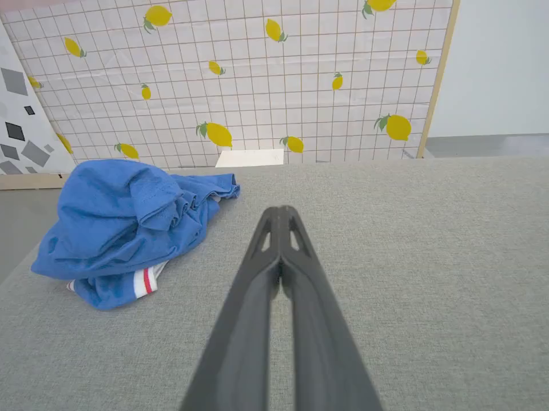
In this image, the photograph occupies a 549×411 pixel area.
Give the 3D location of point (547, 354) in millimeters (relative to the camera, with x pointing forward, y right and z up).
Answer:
(195, 196, -108)

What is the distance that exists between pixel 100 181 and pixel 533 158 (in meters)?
0.586

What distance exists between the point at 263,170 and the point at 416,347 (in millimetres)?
306

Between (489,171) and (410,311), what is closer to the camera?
(410,311)

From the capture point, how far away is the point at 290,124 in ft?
2.941

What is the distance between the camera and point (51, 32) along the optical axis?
738mm

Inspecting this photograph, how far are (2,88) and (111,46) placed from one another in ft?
1.414

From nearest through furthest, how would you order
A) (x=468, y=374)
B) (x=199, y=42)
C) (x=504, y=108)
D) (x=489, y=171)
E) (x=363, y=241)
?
1. (x=468, y=374)
2. (x=363, y=241)
3. (x=489, y=171)
4. (x=199, y=42)
5. (x=504, y=108)

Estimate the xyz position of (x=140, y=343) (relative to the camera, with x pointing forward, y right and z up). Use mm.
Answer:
(223, -108, -111)

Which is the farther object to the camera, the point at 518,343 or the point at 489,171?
the point at 489,171

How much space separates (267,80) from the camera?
814 mm

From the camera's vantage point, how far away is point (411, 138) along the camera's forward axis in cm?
91.1

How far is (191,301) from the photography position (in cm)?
25.0

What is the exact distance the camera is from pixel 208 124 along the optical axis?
0.906 meters

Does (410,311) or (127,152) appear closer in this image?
(410,311)

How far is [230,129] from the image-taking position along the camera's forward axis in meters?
0.916

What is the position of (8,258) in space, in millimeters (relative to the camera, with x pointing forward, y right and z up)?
(842, -845, -172)

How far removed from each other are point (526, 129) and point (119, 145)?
5.048 feet

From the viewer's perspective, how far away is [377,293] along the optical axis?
24.5cm

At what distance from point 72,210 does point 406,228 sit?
0.318 metres

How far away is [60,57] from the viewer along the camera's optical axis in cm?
78.1

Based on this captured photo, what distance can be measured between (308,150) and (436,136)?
1.779ft

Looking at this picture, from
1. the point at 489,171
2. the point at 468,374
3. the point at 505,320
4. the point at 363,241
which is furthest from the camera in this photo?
the point at 489,171
